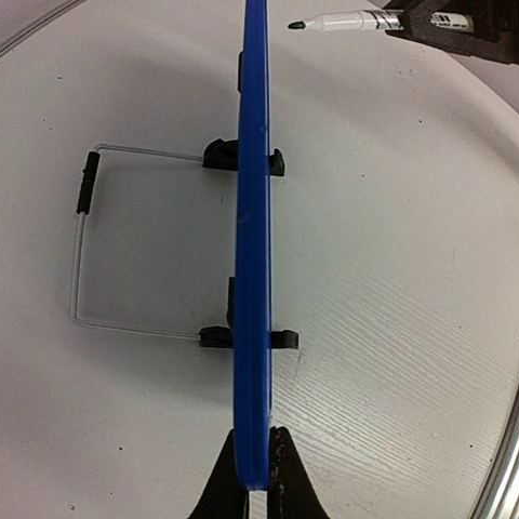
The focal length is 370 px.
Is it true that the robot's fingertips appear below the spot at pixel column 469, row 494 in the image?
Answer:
No.
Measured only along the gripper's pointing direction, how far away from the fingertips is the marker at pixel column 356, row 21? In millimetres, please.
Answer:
104 millimetres.
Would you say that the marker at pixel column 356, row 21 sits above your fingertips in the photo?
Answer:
Yes.
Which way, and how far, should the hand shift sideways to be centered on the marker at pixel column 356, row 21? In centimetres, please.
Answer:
Right by 4.0 centimetres.
